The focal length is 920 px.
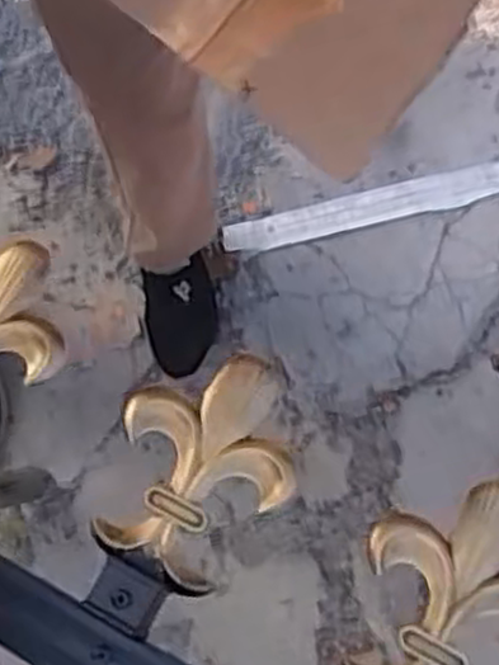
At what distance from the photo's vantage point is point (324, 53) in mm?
420

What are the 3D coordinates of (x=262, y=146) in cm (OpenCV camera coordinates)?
(1.6, -23.8, 116.8)

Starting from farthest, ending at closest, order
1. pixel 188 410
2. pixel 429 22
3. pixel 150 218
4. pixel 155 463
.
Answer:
pixel 155 463 > pixel 150 218 > pixel 188 410 > pixel 429 22

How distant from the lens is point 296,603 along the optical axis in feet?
3.369

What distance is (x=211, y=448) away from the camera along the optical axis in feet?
1.498

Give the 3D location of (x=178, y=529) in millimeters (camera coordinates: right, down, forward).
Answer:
(-34, 93, 442)

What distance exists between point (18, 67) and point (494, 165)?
0.644m

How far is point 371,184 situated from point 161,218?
318mm

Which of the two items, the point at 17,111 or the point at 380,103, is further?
the point at 17,111

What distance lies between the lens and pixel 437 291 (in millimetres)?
1118

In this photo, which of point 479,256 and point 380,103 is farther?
point 479,256

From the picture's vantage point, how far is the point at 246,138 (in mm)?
1167

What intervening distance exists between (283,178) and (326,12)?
746 millimetres

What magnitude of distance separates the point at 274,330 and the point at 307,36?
0.701 metres

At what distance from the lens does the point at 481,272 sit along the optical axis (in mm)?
1122

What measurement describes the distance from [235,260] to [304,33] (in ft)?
2.339

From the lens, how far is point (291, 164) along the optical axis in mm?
1158

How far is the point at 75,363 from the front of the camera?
1.115 metres

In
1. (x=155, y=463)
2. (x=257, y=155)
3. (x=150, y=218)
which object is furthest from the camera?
(x=257, y=155)

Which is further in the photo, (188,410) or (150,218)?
(150,218)

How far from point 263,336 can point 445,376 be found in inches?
8.69

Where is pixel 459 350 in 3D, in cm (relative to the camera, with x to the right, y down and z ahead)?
(25.1, 2.2, 109.7)

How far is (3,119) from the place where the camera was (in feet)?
3.964
